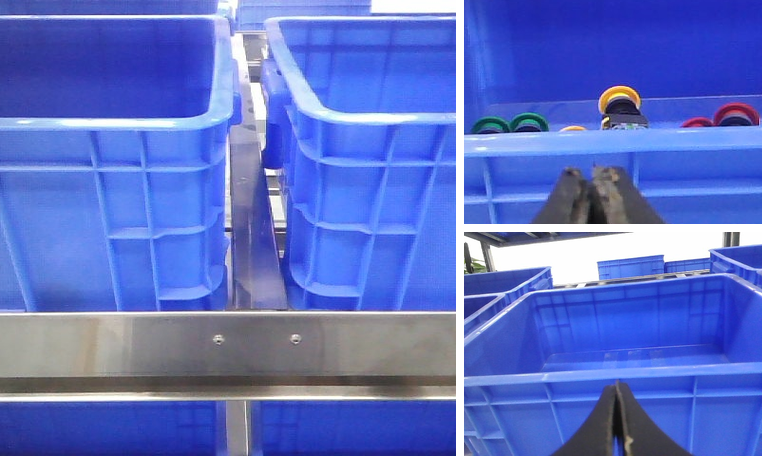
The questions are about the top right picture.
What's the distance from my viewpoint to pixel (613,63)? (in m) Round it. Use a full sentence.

Pixel (613,63) has a depth from the camera of 0.52 m.

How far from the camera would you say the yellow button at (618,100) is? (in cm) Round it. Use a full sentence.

Relative to the camera, the yellow button at (618,100) sits at a depth of 43 cm.

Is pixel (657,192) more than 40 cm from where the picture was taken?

No

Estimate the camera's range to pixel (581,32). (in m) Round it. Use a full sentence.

The depth of pixel (581,32) is 0.50 m.

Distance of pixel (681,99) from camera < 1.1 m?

Yes

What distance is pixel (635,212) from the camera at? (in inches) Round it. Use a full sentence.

In this image, the depth of pixel (635,212) is roughly 4 in.

